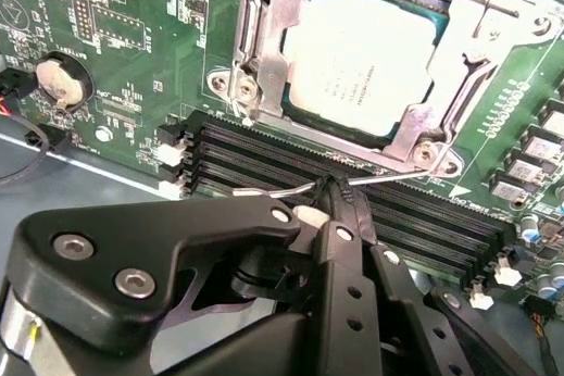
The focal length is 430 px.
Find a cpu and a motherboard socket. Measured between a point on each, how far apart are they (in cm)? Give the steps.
Cpu: at (359, 61), depth ~ 13.8 cm
Motherboard socket: at (456, 57), depth ~ 13.2 cm
Difference across the image ~ 3.0 cm
Depth difference = 13.8 - 13.2 = 0.6 cm
Distance = sqrt(difference across the image**2 + depth difference**2) = sqrt(3.0**2 + 0.6**2) = 3.1 cm
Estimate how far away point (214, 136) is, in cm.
17.9
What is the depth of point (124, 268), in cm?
7.5
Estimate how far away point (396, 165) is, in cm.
17.1
